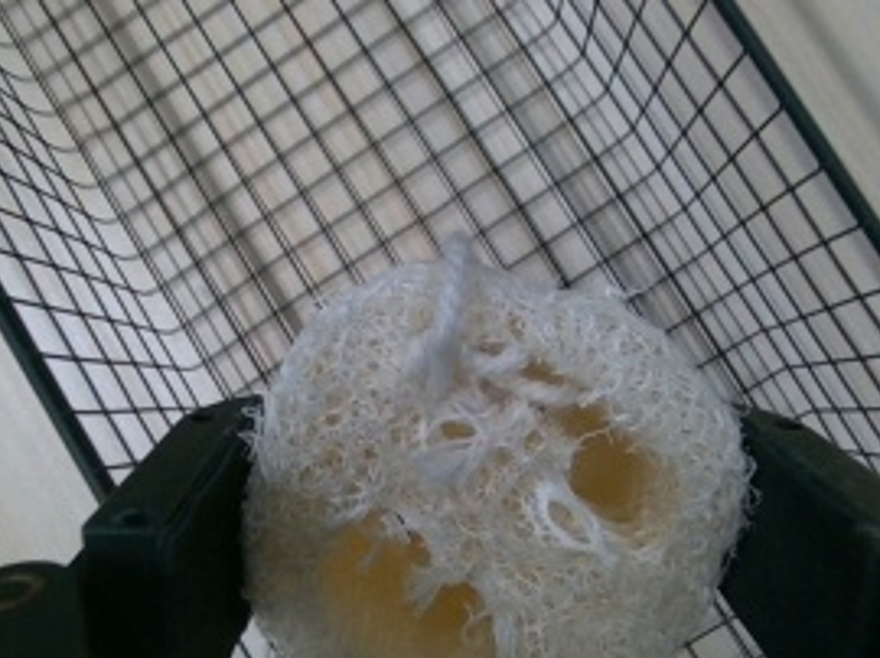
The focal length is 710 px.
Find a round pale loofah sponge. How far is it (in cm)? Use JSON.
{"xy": [503, 470], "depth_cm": 7.0}
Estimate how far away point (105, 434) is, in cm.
21.8
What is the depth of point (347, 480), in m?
0.071
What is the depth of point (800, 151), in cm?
19.6
